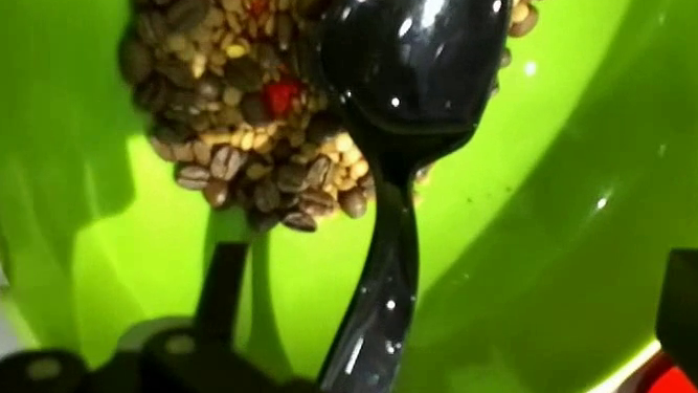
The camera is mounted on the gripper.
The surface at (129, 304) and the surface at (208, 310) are 60 mm apart.
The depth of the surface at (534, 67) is 233 mm.
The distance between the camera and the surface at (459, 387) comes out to 225 mm.
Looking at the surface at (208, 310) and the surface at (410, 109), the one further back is the surface at (410, 109).
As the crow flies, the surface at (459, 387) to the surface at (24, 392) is 149 mm.
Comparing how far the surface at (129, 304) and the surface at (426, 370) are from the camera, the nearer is the surface at (129, 304).
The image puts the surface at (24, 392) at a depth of 100 mm.
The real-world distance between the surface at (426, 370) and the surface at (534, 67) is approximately 96 mm.
